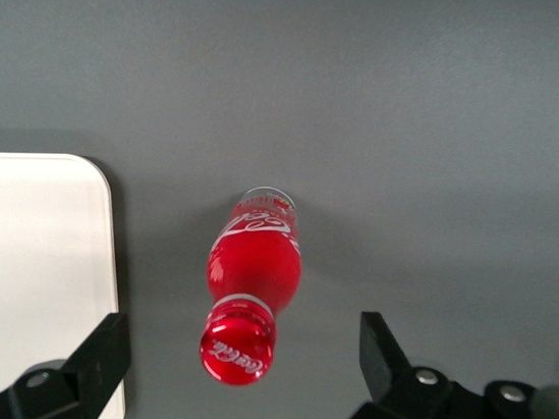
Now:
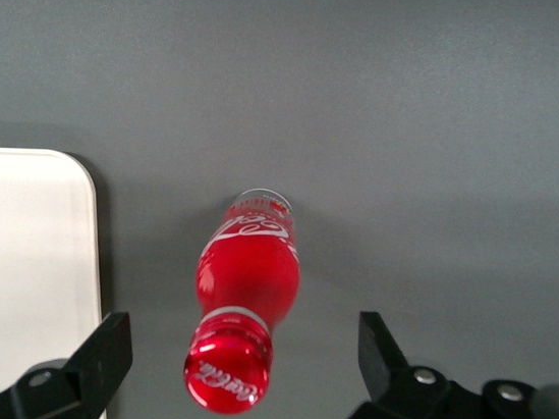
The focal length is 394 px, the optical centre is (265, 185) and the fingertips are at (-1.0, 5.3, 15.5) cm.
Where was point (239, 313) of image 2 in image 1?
[246, 299]
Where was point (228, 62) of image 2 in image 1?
[232, 69]
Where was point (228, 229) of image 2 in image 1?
[235, 226]
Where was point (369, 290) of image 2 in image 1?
[368, 280]
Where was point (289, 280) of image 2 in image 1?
[291, 272]
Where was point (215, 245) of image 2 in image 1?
[223, 240]
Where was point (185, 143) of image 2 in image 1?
[194, 145]
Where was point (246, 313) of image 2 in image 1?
[253, 299]
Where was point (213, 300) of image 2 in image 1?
[223, 288]
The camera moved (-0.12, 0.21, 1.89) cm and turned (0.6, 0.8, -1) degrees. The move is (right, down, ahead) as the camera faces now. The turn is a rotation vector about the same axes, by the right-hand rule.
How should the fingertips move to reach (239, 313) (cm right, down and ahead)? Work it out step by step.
In image 1: (246, 299)
Lens distortion: small
With the camera's turn undone = (246, 299) rotated by (-0.6, -0.8, 1) degrees = (238, 303)
Parallax in y = 303 - 313 = -10 px
Pixels from centre = 303 - 185 = 118 px
Depth = (focal length * move down - pixels from centre * move ahead) / parallax = (394 * 0.21 - 118 * 1.89) / (-10) = (82.74 - 223.02) / (-10) = -140.28 / (-10) = 14.0 cm
Right of the camera = (x - centre x) * depth / focal length = (239 - 265) * 14.0 / 394 = -0.9 cm
Down from the camera = (y - centre y) * depth / focal length = (313 - 185) * 14.0 / 394 = 4.5 cm
From the fingertips = (right, down, depth) - fingertips = (-0.9, 4.5, 14.0) - (-1.0, 5.3, 15.5) = (0.1, -0.8, -1.5) cm
Would the fingertips close on that exact spot? yes
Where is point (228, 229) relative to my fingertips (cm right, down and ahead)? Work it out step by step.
In image 1: (235, 226)
Lens distortion: small
With the camera's turn undone = (235, 226) rotated by (-0.6, -0.8, 1) degrees = (229, 230)
Parallax in x = 229 - 228 = 1 px, too small to triangulate
Depth by eye: about 19.9 cm
Right of the camera = (x - centre x) * depth / focal length = (228 - 265) * 19.9 / 394 = -1.9 cm
Down from the camera = (y - centre y) * depth / focal length = (229 - 185) * 19.9 / 394 = 2.2 cm
From the fingertips = (right, down, depth) - fingertips = (-1.9, 2.2, 19.9) - (-1.0, 5.3, 15.5) = (-0.9, -3.1, 4.4) cm
Would the fingertips close on that exact spot? no
